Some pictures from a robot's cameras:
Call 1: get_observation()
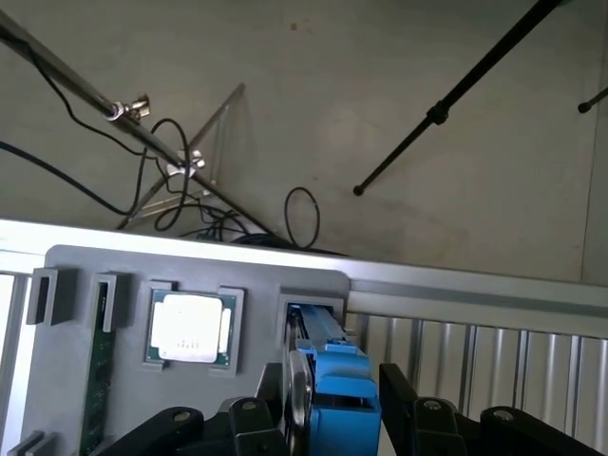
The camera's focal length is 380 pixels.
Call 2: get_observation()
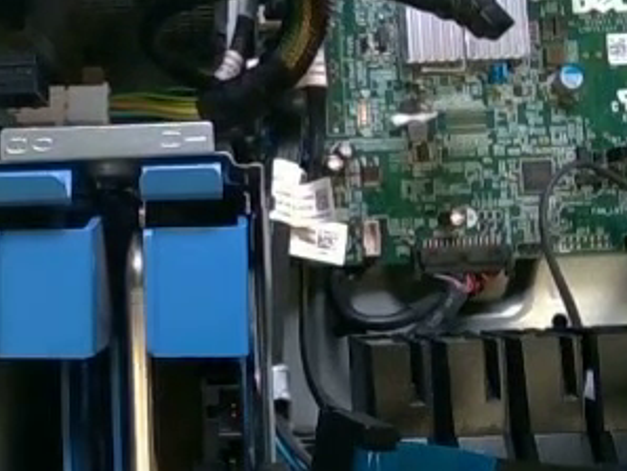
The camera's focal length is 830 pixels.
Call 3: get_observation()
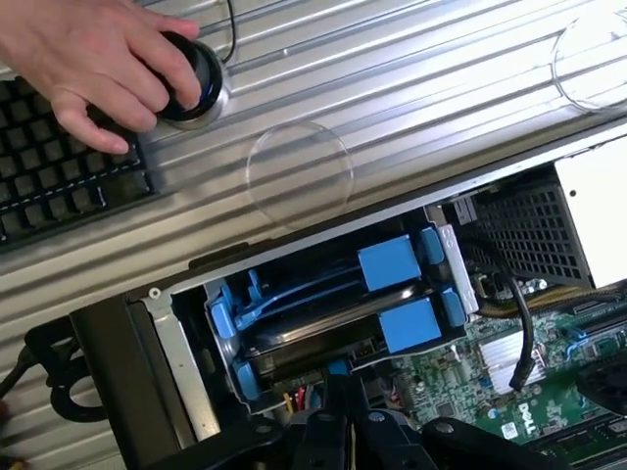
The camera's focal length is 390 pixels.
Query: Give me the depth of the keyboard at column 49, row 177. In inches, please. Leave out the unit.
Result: 11.8
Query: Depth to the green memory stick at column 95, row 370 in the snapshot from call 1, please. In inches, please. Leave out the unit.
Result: 9.1
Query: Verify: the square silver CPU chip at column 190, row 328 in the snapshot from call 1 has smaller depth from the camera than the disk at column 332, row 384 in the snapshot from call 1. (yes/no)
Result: no
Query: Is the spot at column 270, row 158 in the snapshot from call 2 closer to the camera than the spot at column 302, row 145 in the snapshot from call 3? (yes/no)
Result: yes
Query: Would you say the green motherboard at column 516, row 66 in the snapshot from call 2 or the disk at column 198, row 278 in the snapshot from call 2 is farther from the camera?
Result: green motherboard
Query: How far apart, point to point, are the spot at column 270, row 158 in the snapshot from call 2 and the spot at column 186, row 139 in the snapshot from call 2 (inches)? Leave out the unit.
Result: 3.6
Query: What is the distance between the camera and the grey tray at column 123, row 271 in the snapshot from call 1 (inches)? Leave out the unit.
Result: 9.9
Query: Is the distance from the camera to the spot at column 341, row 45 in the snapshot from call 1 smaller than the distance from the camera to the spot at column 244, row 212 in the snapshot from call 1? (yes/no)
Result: no
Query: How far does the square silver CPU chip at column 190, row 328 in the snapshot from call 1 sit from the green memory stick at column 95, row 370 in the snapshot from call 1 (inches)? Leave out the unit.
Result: 2.5
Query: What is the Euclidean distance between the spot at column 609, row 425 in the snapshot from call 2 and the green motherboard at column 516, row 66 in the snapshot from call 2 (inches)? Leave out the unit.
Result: 5.4
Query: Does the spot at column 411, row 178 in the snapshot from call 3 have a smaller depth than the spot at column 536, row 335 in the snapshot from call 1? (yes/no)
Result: no
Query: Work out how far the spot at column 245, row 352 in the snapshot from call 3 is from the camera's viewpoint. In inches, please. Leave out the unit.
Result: 7.7
